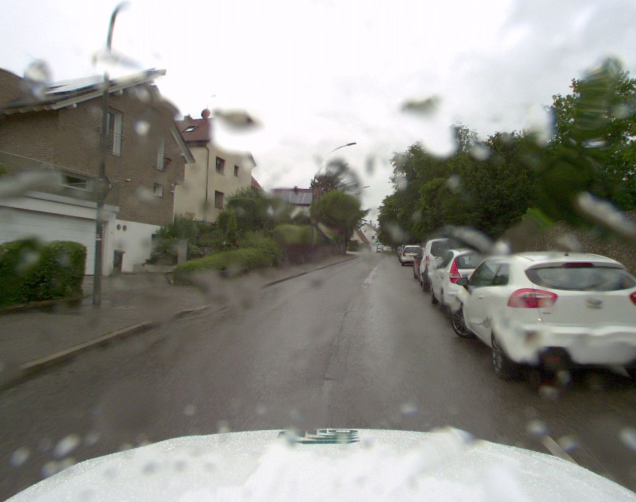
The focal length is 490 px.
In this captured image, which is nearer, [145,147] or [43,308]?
[43,308]

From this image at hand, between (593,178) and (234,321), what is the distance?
105 feet

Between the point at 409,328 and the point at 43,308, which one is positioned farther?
the point at 43,308

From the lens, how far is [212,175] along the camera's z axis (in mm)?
39456

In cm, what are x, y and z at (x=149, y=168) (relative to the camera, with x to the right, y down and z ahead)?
(-918, -442, 2642)

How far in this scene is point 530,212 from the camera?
1978cm

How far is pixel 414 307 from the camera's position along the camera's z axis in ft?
41.6

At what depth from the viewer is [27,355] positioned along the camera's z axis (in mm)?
6429

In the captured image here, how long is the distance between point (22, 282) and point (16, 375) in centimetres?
611

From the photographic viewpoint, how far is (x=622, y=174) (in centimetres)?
3320

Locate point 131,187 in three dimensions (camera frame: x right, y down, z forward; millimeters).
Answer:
(-9643, -3237, 25146)

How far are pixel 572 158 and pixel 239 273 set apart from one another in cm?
2439

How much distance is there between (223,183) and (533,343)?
126 ft

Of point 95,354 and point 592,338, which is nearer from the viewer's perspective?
point 592,338

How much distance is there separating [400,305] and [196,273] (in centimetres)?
846

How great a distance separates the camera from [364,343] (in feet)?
25.9

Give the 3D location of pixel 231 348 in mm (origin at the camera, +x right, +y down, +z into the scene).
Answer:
(-1329, 1466, 7542)

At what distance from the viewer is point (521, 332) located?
499cm

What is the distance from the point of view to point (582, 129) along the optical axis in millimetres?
35798

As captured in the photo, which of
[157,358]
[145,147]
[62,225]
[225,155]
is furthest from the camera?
[225,155]

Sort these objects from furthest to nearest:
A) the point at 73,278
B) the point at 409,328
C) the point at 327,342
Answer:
the point at 73,278 → the point at 409,328 → the point at 327,342

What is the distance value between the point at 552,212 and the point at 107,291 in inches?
782

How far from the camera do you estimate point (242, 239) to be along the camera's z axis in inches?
1045
